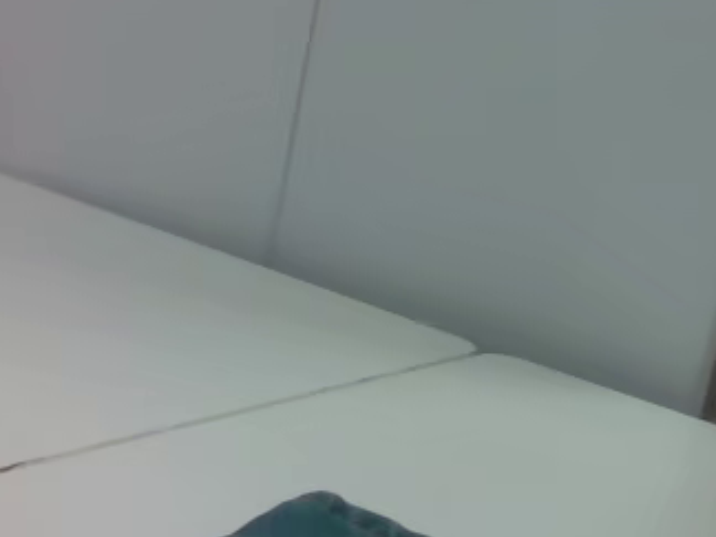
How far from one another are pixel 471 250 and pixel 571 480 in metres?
0.344

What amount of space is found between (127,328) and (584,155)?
364 mm

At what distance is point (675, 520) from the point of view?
691mm

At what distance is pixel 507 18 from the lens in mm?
1012

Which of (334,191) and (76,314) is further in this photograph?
(334,191)

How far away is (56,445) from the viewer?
63.4 centimetres

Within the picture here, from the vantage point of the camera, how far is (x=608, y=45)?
38.37 inches

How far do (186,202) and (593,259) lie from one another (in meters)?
0.370

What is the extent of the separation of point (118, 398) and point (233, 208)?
44.8cm

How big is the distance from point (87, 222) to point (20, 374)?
0.419m

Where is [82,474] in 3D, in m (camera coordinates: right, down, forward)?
(-0.122, 0.092, 0.604)

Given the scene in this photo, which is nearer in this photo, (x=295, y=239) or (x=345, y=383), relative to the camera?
(x=345, y=383)

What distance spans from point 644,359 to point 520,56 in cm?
24.4

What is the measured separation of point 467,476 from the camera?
2.285 feet

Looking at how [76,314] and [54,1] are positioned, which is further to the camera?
[54,1]

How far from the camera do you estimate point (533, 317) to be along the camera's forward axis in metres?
1.017

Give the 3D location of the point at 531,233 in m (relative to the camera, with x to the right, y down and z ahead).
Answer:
(0.131, -0.027, 1.013)

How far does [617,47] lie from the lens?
0.971 meters

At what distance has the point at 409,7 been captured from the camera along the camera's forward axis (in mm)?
1051

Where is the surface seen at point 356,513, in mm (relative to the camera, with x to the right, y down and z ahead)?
(-1, 110, 600)

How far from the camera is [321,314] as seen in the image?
0.974 meters
